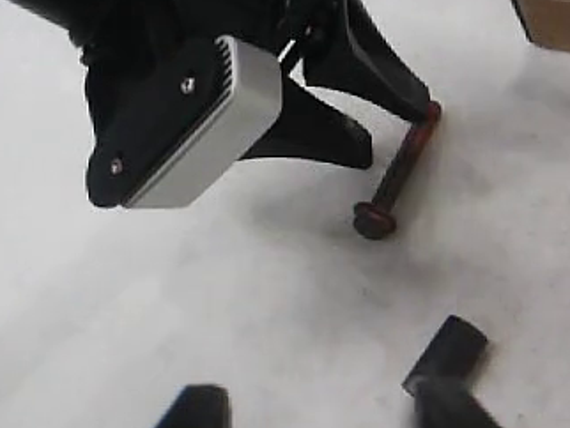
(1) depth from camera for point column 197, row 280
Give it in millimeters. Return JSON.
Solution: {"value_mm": 430}
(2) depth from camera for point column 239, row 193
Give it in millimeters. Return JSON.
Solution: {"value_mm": 448}
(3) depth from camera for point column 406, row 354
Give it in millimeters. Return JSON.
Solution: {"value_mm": 352}
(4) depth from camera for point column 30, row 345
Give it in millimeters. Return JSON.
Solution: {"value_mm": 462}
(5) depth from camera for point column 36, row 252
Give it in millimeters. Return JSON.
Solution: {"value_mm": 501}
